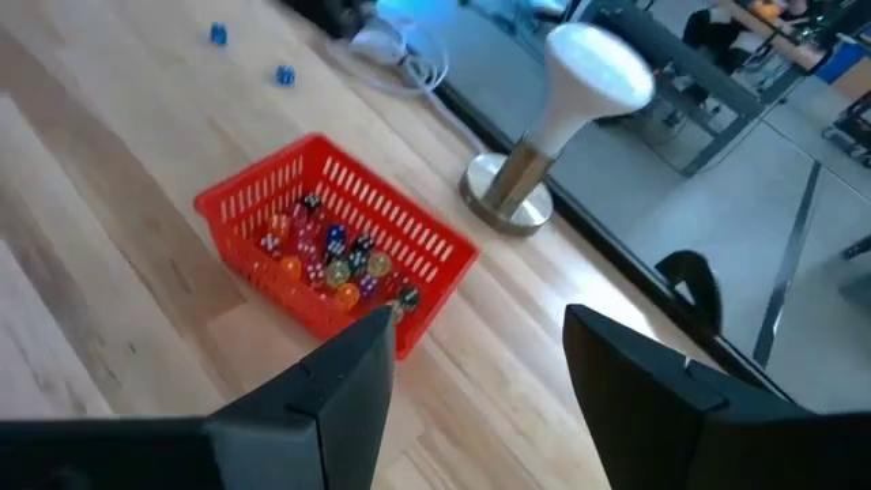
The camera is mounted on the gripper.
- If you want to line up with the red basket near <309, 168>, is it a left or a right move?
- Left.
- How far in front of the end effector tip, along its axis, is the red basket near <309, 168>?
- Around 9.3 in.
